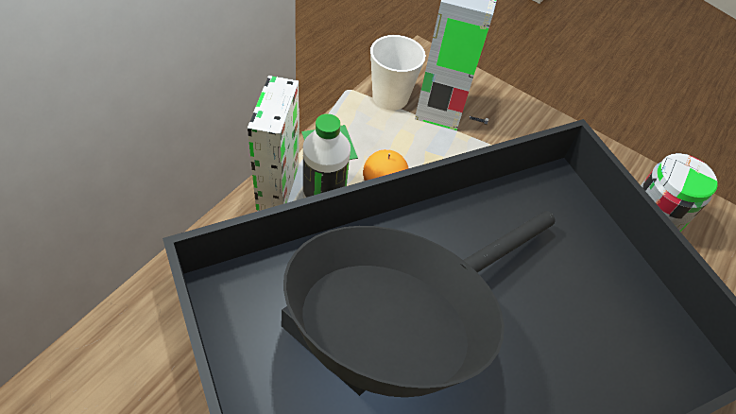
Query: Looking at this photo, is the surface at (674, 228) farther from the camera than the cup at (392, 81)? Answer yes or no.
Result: no
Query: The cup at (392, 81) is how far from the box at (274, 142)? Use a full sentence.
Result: The real-world distance between the box at (274, 142) and the cup at (392, 81) is approximately 26.6 cm.
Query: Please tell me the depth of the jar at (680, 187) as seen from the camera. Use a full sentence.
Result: The photo places the jar at (680, 187) at a depth of 74.2 cm.
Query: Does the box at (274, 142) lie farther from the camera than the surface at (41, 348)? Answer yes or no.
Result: no
